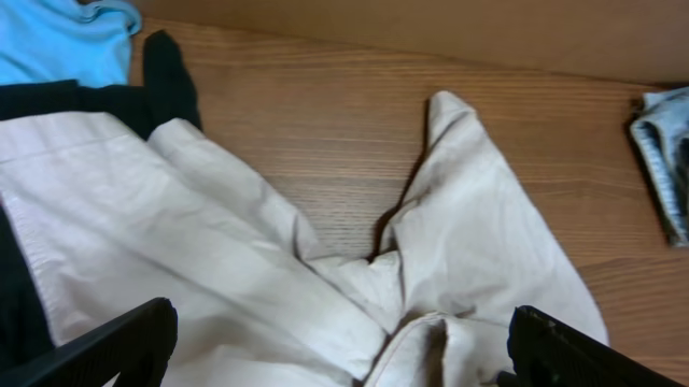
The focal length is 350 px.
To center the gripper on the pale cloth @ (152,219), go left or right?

Left.

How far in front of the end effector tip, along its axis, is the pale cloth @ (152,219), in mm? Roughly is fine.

Around 180 mm.

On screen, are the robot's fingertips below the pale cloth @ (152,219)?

Yes.

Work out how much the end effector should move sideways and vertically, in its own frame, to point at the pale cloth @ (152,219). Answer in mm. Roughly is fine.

Left: 161 mm, down: 74 mm.

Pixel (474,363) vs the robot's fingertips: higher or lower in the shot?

Lower.

